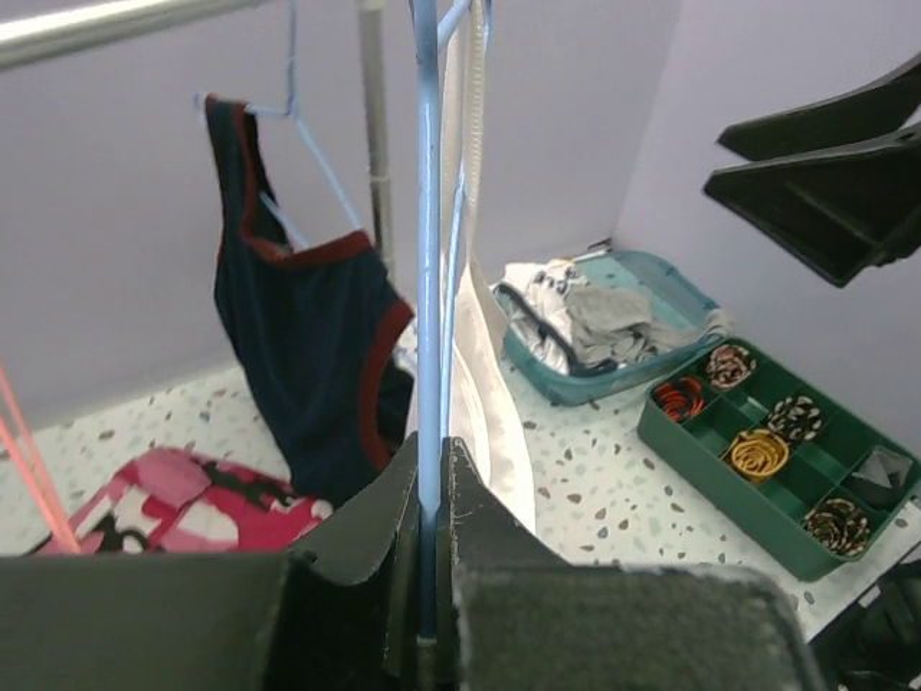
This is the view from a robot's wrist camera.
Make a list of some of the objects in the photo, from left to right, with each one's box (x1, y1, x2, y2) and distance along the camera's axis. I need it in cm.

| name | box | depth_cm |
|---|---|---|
| pink clothes hanger | [0, 364, 81, 554] | 68.6 |
| pink patterned cloth | [71, 448, 332, 553] | 64.1 |
| teal fabric storage bin | [495, 250, 722, 406] | 99.1 |
| gray folded clothing | [564, 284, 731, 367] | 86.4 |
| green compartment box | [638, 338, 921, 582] | 66.5 |
| yellow rolled belt | [727, 429, 790, 484] | 74.1 |

